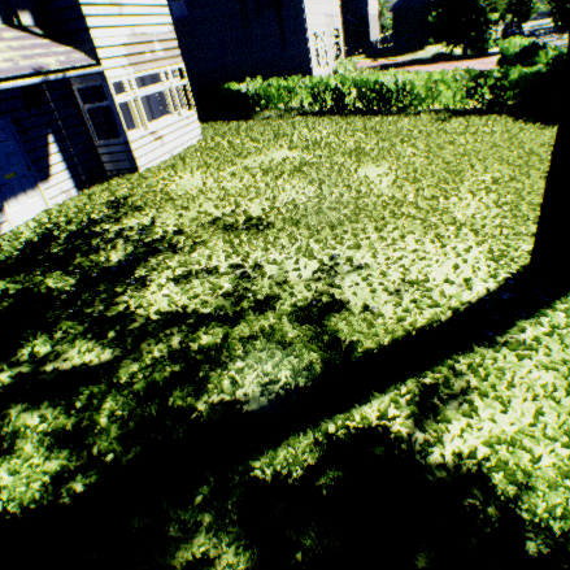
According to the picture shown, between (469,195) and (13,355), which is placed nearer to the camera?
(13,355)

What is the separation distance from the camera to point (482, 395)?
14.4ft

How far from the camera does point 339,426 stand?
410 centimetres

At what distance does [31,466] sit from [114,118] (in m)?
10.4

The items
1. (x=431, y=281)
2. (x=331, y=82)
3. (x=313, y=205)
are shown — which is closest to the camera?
(x=431, y=281)

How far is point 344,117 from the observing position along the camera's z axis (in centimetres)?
1707

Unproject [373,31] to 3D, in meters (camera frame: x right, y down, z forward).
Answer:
(10.01, -28.46, 45.82)

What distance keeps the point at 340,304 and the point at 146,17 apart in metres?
11.6

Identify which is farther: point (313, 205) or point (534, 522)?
point (313, 205)

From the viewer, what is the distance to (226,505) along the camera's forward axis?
3.53m

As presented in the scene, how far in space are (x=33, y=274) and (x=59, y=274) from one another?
507 mm

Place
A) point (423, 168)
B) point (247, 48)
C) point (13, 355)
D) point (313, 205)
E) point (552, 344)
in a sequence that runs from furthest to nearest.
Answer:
1. point (247, 48)
2. point (423, 168)
3. point (313, 205)
4. point (13, 355)
5. point (552, 344)

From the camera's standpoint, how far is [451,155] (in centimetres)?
1195

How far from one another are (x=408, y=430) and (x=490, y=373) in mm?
1347

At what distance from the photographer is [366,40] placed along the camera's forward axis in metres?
43.7

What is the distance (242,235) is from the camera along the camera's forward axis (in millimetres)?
8182

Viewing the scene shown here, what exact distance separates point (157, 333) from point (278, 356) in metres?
1.73

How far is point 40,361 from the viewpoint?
17.6ft

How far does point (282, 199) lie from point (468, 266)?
4.60m

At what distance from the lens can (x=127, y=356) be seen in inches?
207

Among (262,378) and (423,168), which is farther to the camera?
(423,168)

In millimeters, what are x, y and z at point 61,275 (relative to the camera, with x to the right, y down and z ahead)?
(-3843, -161, 7351)

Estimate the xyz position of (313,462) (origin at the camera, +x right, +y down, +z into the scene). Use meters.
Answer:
(0.27, 1.64, 3.85)
